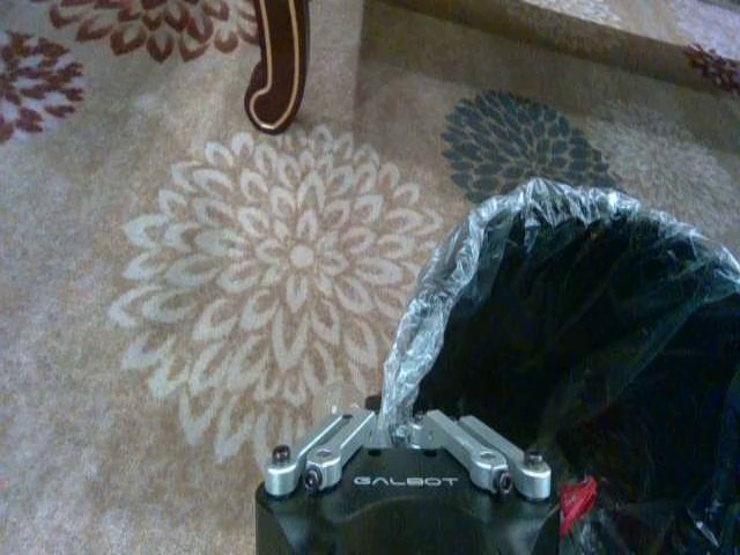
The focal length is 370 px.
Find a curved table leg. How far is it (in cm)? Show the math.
Pixel: (278, 65)
Endpoints: (259, 64), (306, 68)
Apparent span = sqrt((306 - 259)^2 + (68 - 64)^2) = 47 px
Actual span ≈ 6.8 cm
Depth = focal length * actual span / apparent span = 370 * 6.8 / 47 = 53.5 cm
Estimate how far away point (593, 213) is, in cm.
20.3
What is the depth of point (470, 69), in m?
0.82
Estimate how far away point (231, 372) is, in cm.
41.6
